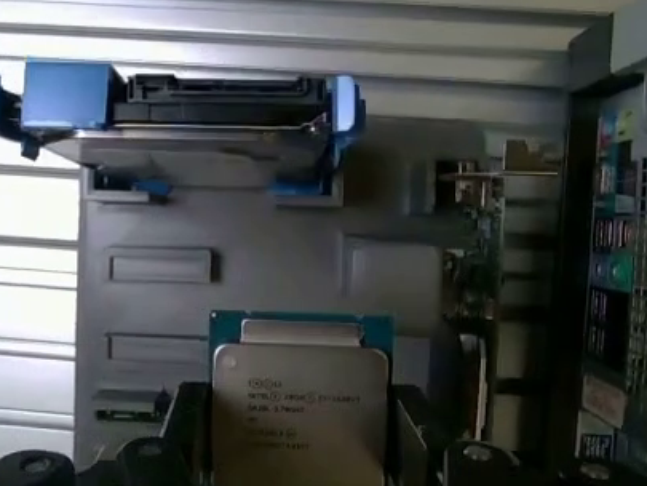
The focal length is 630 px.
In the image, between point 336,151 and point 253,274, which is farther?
point 253,274

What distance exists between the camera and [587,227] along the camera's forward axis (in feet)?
1.100

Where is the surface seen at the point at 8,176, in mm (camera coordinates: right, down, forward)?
(-175, -37, 332)

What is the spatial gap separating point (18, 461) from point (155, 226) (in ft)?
0.801

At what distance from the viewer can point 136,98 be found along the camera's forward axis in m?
0.185

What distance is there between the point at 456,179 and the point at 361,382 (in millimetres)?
168

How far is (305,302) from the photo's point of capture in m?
0.337

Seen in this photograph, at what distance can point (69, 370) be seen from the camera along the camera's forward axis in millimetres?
335

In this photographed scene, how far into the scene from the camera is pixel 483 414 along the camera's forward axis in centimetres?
27.0

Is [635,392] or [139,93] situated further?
[635,392]

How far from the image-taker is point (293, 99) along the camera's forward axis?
18.7cm

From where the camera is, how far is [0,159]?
0.331 metres

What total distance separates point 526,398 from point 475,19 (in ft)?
0.674

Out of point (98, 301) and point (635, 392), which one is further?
point (98, 301)

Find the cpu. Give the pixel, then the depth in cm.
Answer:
(299, 421), 13.9 cm

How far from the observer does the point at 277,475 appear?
139 mm

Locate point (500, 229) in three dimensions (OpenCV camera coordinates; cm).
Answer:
(7.0, -0.6, 26.2)

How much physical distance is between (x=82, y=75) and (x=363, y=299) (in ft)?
0.359
